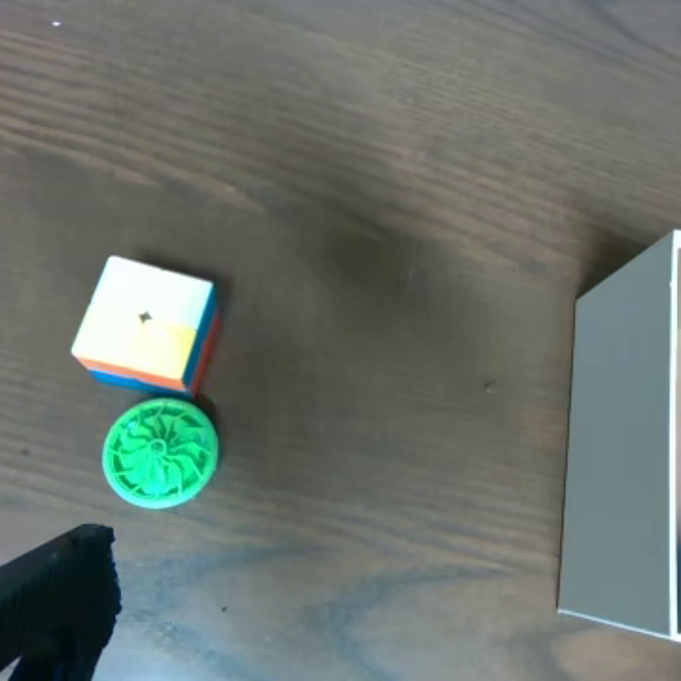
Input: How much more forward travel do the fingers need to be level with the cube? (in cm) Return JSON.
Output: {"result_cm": 18.3}
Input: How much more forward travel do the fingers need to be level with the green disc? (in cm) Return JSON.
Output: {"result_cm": 16.3}
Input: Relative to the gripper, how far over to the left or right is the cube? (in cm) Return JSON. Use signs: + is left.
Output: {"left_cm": 11.6}
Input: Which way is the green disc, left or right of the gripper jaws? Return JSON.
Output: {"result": "left"}
